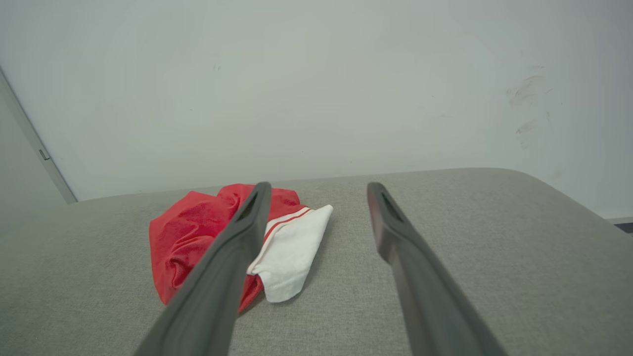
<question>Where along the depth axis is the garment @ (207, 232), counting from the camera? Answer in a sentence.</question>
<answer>From the viewpoint of this photo, the garment @ (207, 232) is 0.280 m away.</answer>
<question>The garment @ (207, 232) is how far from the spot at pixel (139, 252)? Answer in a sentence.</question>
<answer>The segment joining the spot at pixel (139, 252) and the garment @ (207, 232) has a length of 0.150 m.</answer>
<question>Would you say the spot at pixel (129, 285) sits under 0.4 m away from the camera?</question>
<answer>yep</answer>
